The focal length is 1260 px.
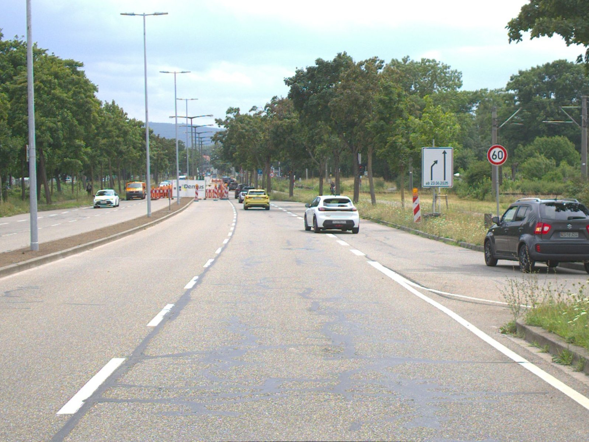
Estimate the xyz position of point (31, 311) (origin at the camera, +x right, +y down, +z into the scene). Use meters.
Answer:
(-3.42, 1.16, 16.42)

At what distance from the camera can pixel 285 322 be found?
15.1 m

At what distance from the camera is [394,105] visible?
214 ft

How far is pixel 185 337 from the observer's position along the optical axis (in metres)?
13.5

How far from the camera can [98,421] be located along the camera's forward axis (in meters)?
8.47

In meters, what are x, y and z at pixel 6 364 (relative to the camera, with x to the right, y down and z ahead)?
(-2.57, 1.27, 11.28)

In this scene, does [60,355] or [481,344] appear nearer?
[60,355]

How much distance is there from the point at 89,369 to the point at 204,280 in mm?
11148

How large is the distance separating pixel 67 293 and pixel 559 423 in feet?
38.9

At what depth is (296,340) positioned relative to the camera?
13280 mm

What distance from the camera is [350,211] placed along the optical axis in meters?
47.4

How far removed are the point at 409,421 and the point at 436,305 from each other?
29.2ft

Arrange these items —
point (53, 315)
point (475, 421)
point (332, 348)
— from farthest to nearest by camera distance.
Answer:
point (53, 315) → point (332, 348) → point (475, 421)

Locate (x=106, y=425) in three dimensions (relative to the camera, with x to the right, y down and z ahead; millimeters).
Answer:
(-1231, 1333, 8288)

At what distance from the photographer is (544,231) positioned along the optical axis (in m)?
26.1

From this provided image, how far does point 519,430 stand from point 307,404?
1.70 metres

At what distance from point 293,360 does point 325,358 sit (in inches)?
13.4

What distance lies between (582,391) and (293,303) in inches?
316

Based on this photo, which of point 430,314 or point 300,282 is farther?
point 300,282

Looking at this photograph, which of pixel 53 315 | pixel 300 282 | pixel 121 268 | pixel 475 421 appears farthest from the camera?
pixel 121 268

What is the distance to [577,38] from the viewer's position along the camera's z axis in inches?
1093

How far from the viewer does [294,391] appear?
982cm

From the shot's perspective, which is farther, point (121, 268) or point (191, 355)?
point (121, 268)
